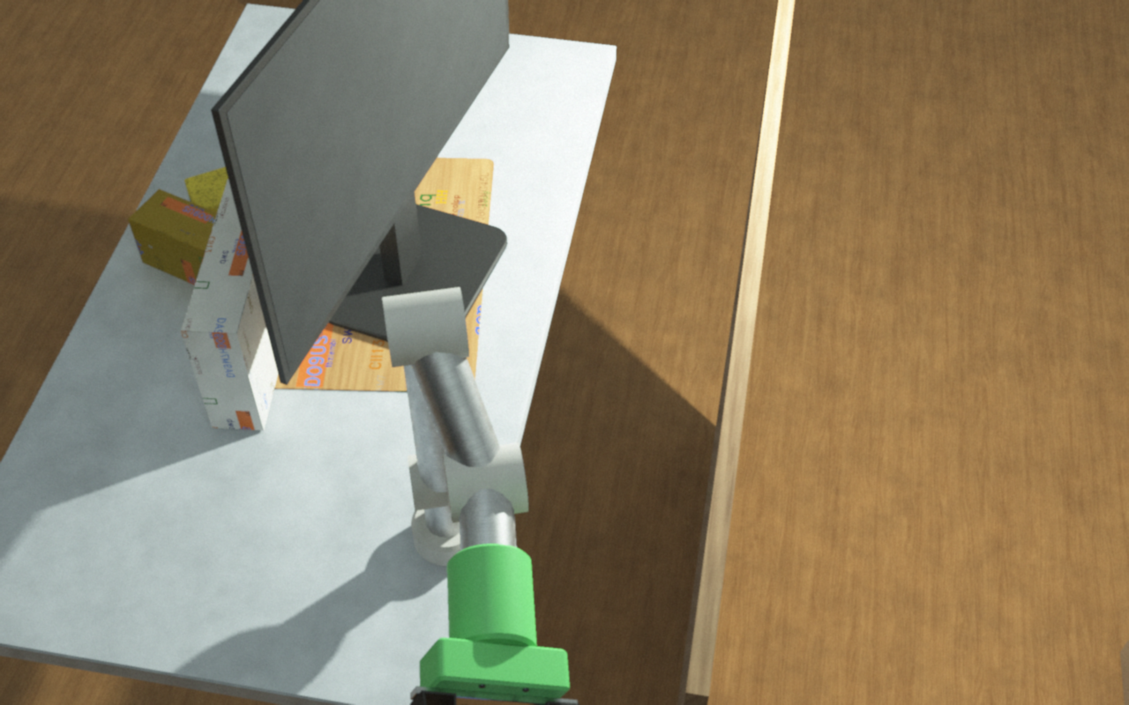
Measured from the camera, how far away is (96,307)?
5.516ft

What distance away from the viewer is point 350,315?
1.657 m

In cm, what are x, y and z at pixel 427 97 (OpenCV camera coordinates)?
(-15.6, -29.0, 156.3)

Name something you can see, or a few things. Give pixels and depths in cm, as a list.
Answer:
- monitor [356, 161]: 143.1 cm

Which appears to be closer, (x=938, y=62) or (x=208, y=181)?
(x=208, y=181)

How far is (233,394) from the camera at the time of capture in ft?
4.955

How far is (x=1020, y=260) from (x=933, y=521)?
0.734m

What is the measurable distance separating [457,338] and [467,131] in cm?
87.3

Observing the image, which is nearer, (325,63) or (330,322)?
(325,63)

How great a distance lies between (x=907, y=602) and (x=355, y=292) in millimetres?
1275

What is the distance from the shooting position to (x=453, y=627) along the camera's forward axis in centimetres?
102.0

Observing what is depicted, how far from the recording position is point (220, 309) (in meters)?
1.450

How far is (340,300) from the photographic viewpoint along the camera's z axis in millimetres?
1497

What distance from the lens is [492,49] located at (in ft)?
5.647

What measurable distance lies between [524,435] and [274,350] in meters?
1.332

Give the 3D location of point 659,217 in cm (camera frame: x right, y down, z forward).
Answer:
(21.2, -30.3, 307.4)

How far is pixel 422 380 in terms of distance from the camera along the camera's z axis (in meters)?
1.079
